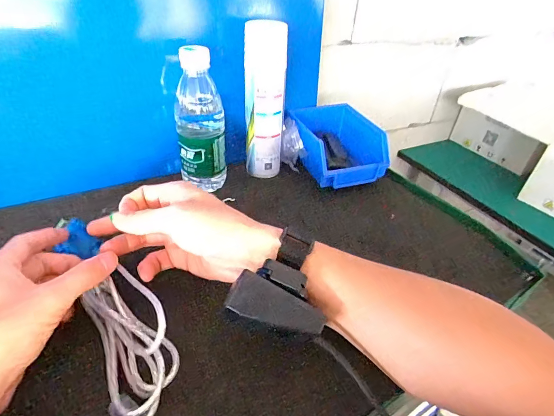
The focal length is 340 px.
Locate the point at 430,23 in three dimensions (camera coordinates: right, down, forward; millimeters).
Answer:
(597, -715, 1317)

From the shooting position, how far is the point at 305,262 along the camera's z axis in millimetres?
268

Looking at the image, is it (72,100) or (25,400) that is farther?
(72,100)

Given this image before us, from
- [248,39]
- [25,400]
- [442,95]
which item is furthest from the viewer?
[442,95]

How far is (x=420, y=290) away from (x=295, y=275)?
0.099 metres

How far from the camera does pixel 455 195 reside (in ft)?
2.474

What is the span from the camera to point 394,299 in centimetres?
25.9

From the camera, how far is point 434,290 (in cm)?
26.2

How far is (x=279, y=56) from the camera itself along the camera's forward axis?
1.351ft

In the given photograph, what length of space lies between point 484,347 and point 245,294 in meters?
0.168

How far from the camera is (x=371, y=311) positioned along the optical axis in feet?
0.839

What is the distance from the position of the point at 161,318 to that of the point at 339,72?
1252 millimetres

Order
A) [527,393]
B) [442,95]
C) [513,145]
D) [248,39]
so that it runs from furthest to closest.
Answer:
[442,95], [513,145], [248,39], [527,393]

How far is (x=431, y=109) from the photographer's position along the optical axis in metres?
0.901

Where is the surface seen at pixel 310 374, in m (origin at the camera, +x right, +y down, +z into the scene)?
(0.029, 0.145, 0.297)

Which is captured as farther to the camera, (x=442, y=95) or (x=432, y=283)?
(x=442, y=95)

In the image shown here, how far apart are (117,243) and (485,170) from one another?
0.793m

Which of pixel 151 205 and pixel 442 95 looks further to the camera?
pixel 442 95

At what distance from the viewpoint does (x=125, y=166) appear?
19.13 inches

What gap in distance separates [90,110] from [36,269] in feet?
0.819

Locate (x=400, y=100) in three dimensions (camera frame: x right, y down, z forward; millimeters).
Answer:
(380, -332, 1046)

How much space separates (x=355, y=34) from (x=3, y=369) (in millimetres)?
1684

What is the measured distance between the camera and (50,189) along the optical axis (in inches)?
17.64
